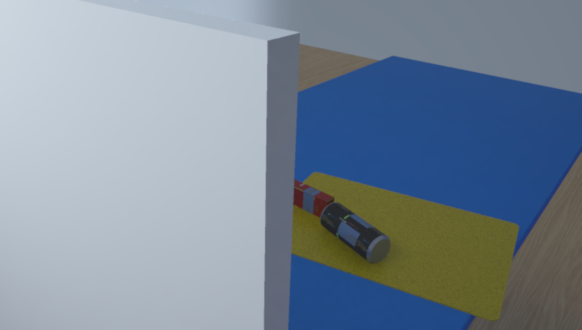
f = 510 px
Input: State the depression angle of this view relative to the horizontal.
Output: 26 deg.
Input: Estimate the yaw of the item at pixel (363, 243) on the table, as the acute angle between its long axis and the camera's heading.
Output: 35 deg.
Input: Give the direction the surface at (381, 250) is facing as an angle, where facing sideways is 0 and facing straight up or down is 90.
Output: 0 deg.
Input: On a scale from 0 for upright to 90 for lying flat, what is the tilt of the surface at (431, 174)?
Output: 90 deg.
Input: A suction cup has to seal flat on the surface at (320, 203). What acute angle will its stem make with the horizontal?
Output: 1 deg.
